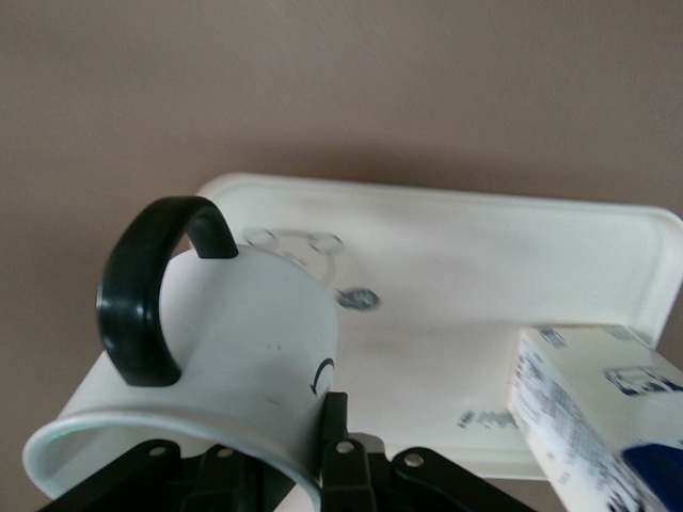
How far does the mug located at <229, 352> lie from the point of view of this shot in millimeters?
about 126 mm
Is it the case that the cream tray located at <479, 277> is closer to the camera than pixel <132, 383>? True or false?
false
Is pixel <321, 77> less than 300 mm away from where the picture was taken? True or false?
true
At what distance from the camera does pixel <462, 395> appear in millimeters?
about 307 mm
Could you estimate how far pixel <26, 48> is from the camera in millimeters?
about 225 mm
